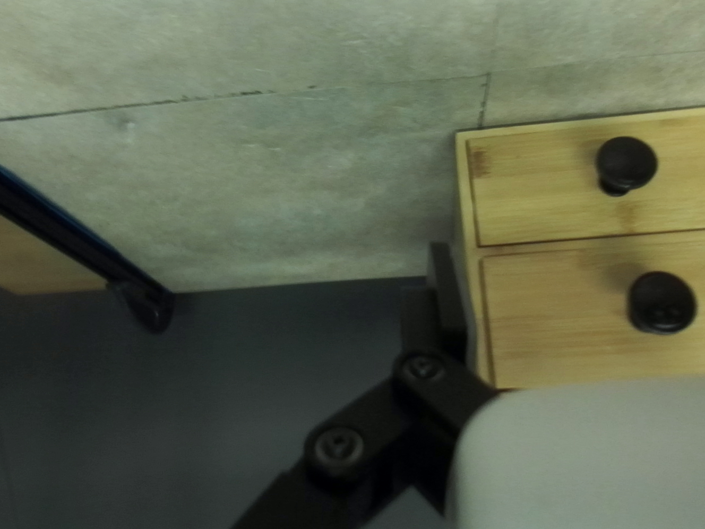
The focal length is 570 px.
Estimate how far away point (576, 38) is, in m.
0.281
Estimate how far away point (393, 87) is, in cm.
30.9
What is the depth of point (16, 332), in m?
0.628
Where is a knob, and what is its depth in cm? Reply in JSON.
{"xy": [661, 301], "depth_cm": 25.7}
